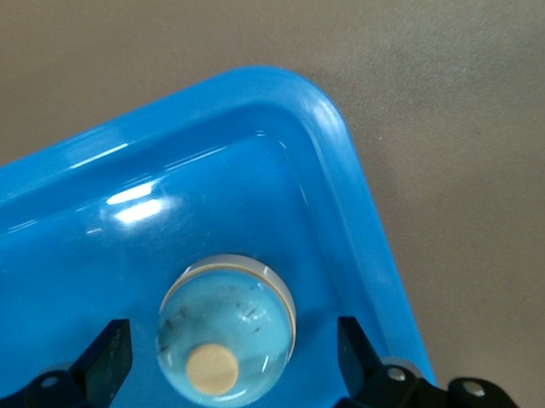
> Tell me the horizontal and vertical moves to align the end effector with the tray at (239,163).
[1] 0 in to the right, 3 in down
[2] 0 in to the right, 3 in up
[2]
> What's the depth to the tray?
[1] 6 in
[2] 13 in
[1]
